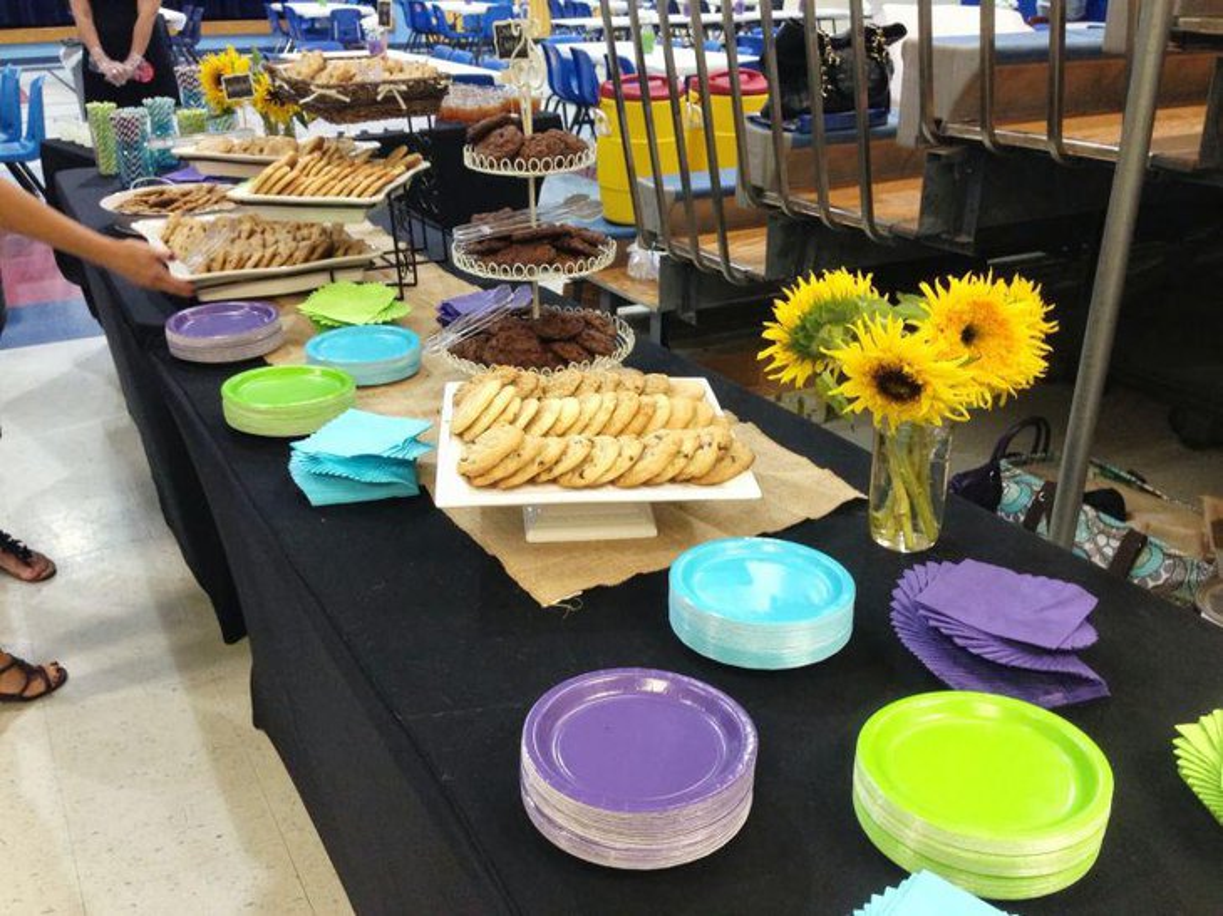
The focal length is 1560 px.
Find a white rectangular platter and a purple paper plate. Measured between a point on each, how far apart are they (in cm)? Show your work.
White rectangular platter: pixel (568, 496), depth ≈ 150.1 cm
Purple paper plate: pixel (639, 741), depth ≈ 122.0 cm
Difference across the image ≈ 19.5 cm
Depth difference = 150.1 - 122.0 = 28.1 cm
Total distance = √(difference across the image² + depth difference²) = √(19.5² + 28.1²) = 34.2 cm
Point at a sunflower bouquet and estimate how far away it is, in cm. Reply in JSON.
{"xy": [910, 374], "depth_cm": 135.6}
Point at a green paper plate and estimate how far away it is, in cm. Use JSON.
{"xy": [987, 769], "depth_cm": 118.3}
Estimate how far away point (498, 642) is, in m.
1.401
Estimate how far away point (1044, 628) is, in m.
1.331
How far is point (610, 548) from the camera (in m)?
1.548
